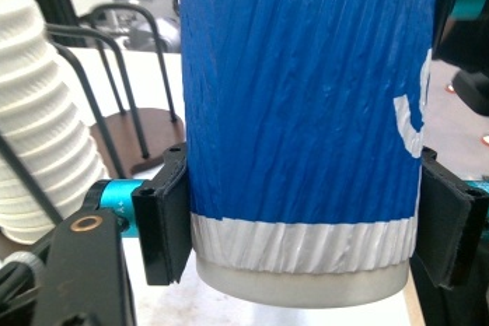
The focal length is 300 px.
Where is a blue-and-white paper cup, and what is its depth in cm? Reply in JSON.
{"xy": [307, 60], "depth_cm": 6.3}
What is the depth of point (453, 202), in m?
0.074
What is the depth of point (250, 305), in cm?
19.9
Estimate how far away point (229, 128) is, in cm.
6.8
